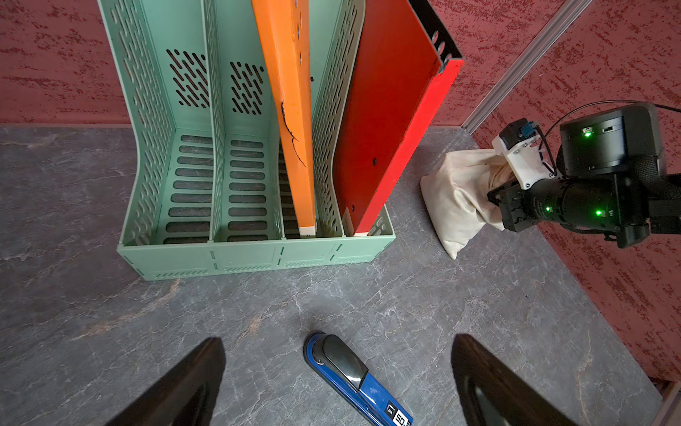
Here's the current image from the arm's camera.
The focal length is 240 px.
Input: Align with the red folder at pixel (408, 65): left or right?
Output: right
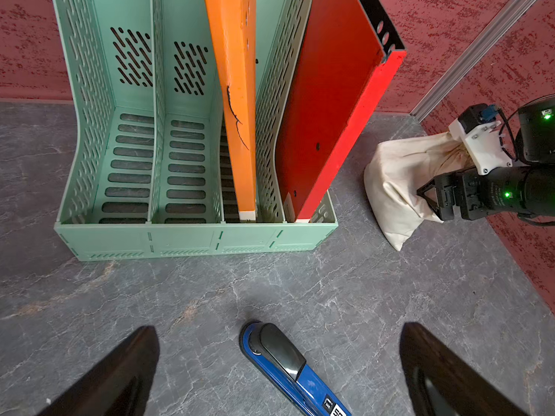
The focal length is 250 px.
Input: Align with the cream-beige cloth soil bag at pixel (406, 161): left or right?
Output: right
